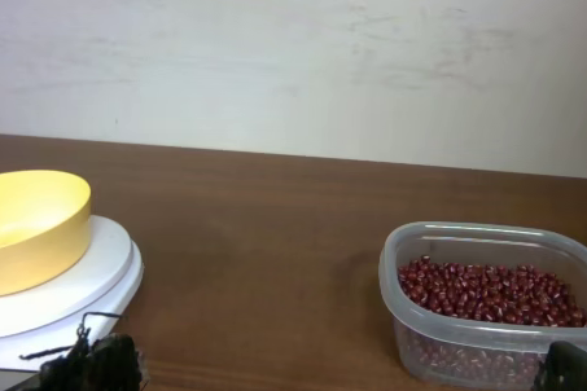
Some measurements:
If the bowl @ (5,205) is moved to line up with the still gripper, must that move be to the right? Yes.
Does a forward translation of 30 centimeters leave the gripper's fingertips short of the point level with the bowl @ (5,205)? No.
